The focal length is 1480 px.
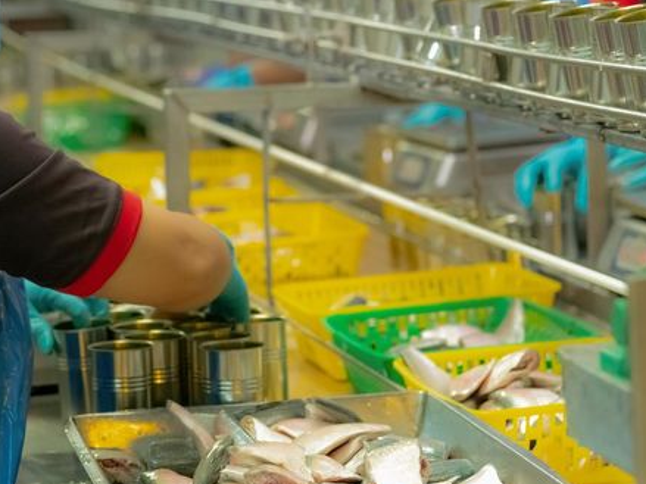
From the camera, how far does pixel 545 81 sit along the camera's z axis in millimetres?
2181

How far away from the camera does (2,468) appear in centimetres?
206

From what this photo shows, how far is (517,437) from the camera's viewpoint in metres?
2.12

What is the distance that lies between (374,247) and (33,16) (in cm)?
458

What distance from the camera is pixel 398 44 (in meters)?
2.74

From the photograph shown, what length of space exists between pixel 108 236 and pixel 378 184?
2225 millimetres

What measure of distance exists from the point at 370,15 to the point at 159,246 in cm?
103

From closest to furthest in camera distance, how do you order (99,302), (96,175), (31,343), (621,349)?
1. (621,349)
2. (96,175)
3. (31,343)
4. (99,302)

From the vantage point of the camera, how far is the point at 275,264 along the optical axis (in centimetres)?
331

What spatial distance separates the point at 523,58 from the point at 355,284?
3.35ft

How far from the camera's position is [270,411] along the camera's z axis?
7.29 ft

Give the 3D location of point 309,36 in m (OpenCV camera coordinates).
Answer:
(-0.03, -0.44, 3.18)

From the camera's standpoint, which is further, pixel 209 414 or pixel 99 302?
pixel 99 302

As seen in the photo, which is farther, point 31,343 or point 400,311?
point 400,311

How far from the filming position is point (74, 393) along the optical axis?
95.8 inches

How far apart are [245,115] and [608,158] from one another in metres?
2.20

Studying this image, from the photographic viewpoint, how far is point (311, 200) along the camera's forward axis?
312 cm

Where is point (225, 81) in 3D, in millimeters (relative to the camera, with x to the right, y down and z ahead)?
(-339, -560, 5172)

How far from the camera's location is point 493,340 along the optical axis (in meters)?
2.66

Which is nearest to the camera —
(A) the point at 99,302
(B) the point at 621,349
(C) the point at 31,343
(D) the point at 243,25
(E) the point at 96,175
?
(B) the point at 621,349

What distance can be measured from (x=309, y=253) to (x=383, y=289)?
286mm

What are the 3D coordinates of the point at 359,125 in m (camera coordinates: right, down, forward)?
(0.12, -0.37, 4.76)
